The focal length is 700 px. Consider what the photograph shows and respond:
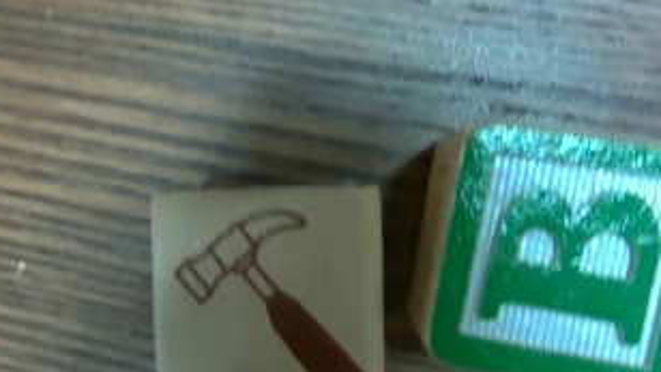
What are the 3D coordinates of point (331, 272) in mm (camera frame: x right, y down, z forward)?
(0, 11, 87)

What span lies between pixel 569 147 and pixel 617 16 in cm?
4.0

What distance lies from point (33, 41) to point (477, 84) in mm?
76

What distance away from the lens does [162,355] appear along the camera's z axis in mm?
87

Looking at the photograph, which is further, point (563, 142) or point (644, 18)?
point (644, 18)

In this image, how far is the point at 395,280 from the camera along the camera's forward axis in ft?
0.383

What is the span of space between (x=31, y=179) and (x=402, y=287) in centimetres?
6.7

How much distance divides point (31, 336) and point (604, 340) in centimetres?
9.2

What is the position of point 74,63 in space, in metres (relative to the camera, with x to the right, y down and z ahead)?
(-0.045, -0.021, 0.118)

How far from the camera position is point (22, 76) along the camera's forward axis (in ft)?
0.387

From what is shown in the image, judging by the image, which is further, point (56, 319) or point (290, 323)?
point (56, 319)

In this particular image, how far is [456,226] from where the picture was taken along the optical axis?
0.282 feet

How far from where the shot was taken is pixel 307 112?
117 mm

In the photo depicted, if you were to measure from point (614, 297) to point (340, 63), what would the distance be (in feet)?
0.182

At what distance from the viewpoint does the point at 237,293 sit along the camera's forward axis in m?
0.087

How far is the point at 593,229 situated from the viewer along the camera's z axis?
0.281 ft

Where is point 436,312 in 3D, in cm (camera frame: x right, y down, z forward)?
(1.3, 1.5, 8.6)

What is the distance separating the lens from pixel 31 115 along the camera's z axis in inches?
4.64

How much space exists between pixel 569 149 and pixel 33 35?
89 millimetres

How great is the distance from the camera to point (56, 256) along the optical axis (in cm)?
11.8

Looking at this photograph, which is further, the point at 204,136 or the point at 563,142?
the point at 204,136
